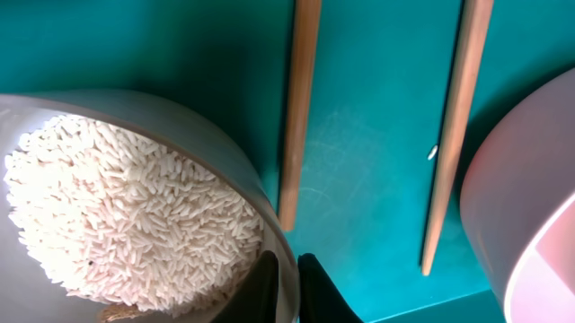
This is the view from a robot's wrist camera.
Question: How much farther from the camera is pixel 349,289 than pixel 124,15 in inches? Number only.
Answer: 2.7

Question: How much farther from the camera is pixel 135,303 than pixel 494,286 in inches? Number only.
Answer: 0.8

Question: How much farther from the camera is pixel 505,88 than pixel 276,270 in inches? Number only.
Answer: 1.0

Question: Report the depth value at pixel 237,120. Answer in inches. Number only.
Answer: 4.2

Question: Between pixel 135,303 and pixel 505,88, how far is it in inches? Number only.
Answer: 6.6

